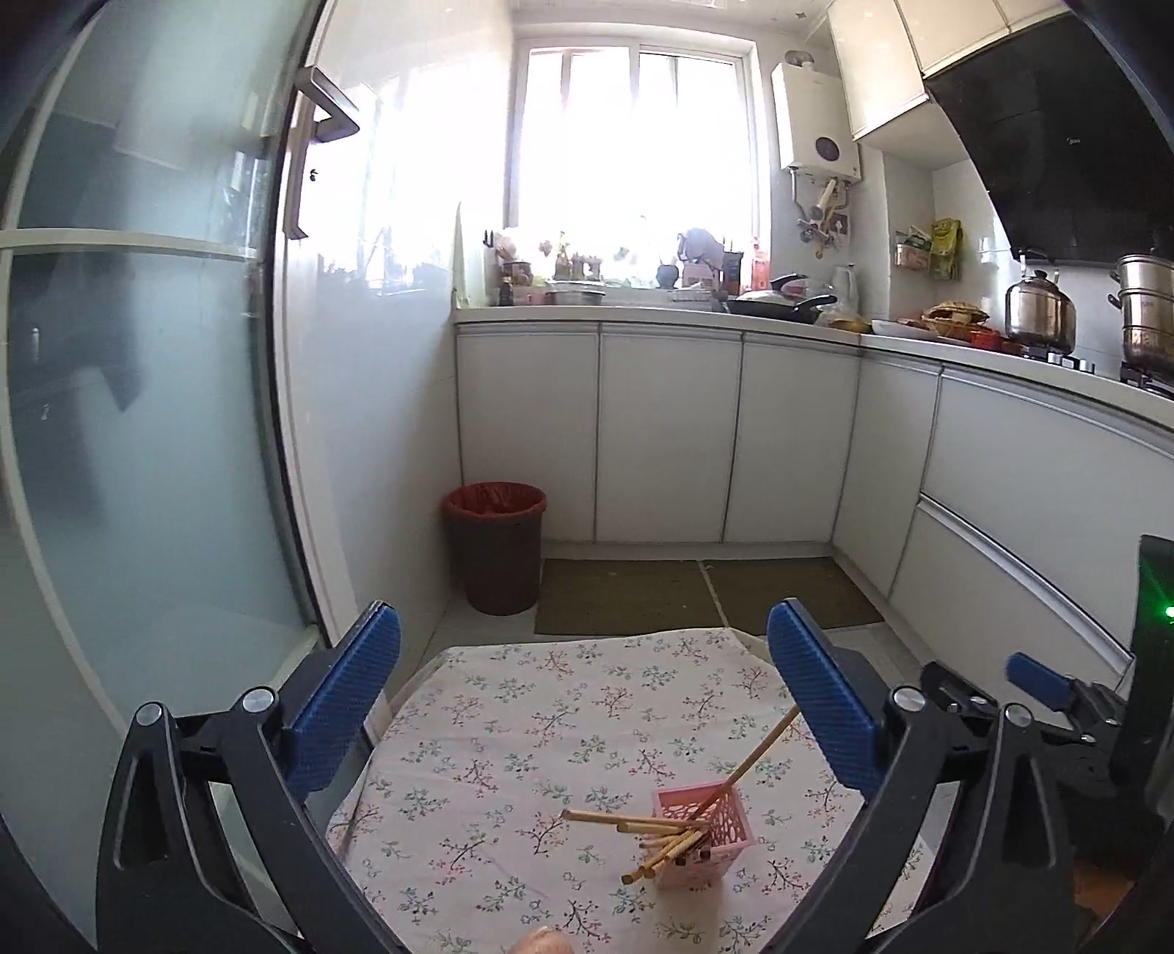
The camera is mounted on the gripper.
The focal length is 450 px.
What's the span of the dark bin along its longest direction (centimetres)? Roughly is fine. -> 37 centimeters
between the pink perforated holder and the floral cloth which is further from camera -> the floral cloth
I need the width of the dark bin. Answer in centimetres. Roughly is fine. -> 23 centimeters
